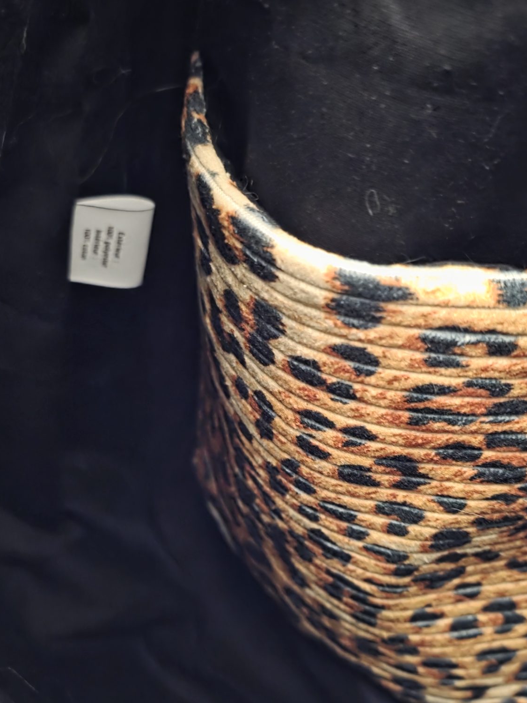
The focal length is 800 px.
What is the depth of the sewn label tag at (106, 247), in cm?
24.5
